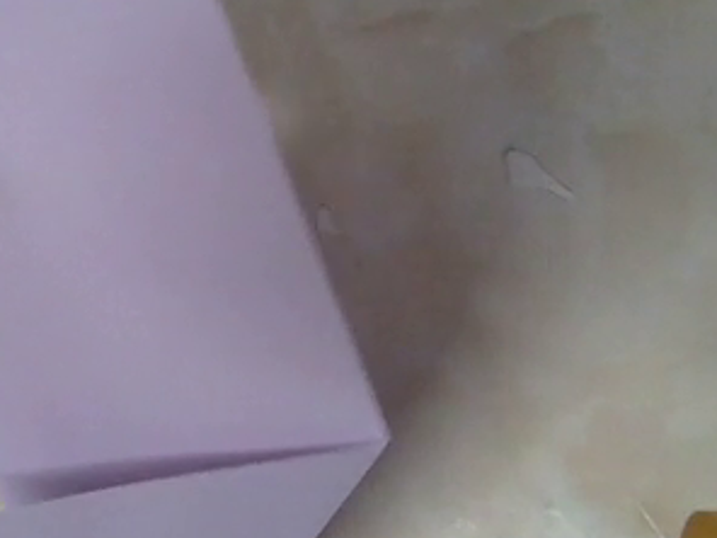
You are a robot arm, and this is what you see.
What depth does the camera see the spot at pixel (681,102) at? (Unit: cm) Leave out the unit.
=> 16.7
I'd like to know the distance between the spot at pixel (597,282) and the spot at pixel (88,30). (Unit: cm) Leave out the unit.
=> 9.7
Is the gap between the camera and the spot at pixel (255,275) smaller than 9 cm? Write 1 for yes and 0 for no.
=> 0
